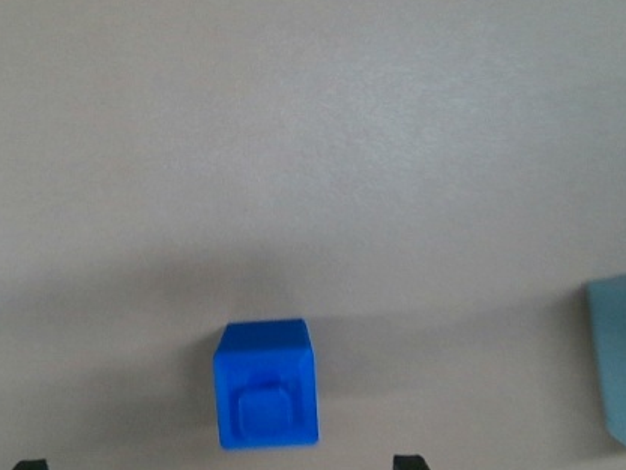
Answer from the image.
**What margin of depth does point (502, 69) have over point (270, 388)? No need to be exact.**
0.07 metres.

**Point (389, 213) — depth? No need to be exact.**
Approximately 0.33 metres.

**What depth would a depth sensor at the camera report for point (35, 296)? No need to be exact.**
Looks like 0.32 metres.

**Tell me how far into the scene point (98, 413) sits, measured from the camera. No need to be exact.**
0.32 metres, roughly.

**Can you tell how far point (439, 292) is from the camera? No need to be exact.**
About 0.33 metres from the camera.

**Distance from point (439, 292) to point (502, 69)? No need to be exact.**
It's about 0.13 metres.

